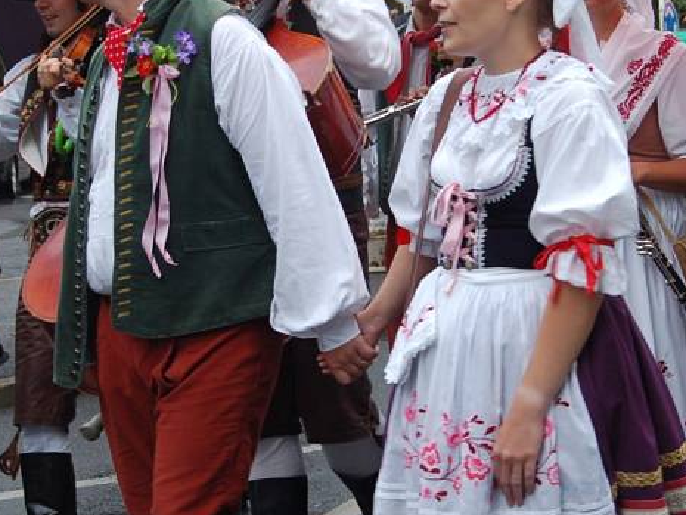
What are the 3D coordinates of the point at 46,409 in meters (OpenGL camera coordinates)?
(-0.92, -0.47, -5.38)

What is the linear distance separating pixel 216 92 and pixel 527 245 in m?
0.79

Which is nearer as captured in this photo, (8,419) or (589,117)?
(589,117)

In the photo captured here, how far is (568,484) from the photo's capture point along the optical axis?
3334 mm

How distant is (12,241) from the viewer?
18.3 metres

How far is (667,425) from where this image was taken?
354 centimetres

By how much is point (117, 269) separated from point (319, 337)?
47 centimetres

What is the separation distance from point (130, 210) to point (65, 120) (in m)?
1.37

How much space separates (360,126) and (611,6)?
1057mm

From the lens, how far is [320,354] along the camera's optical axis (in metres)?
3.85

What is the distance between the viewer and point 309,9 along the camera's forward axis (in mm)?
4618

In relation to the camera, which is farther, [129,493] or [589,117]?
[129,493]

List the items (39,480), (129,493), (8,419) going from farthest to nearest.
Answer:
1. (8,419)
2. (39,480)
3. (129,493)

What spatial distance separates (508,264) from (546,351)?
0.25 meters

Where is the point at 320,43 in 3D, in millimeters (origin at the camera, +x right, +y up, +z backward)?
(-58, 561, -4511)

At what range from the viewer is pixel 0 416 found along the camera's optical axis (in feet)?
28.0

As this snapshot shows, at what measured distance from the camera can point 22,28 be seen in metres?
6.16

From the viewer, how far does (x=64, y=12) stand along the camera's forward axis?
5.55 meters

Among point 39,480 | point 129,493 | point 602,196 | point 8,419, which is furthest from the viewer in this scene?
point 8,419

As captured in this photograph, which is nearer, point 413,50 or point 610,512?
point 610,512

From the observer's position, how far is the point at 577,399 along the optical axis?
3.38 m

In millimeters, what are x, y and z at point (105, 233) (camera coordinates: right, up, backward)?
(-535, 53, -3895)

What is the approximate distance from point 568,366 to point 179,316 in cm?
90
